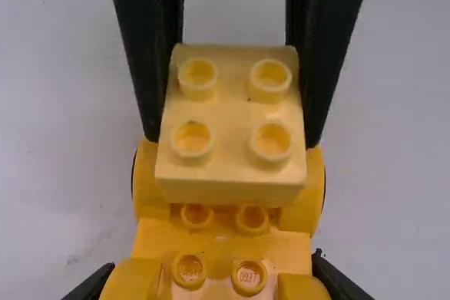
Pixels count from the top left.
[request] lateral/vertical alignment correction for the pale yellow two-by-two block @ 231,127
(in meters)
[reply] 0.004 right; 0.051 up
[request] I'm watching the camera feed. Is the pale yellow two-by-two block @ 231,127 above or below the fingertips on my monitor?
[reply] above
